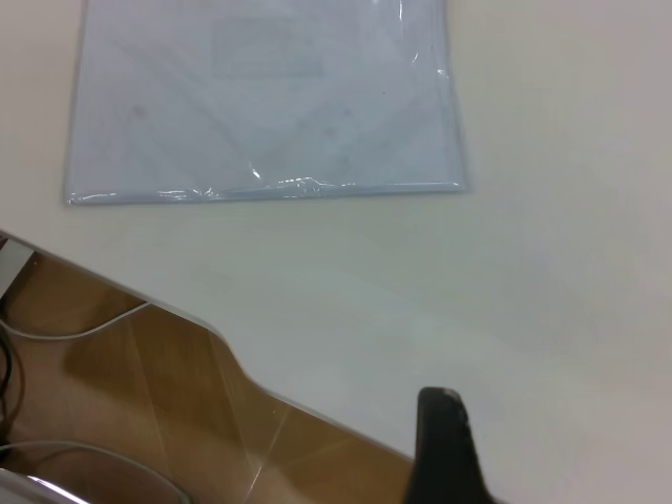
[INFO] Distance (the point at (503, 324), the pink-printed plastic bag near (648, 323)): pink-printed plastic bag not visible
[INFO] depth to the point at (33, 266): 139.7 cm
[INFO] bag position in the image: (263, 95)
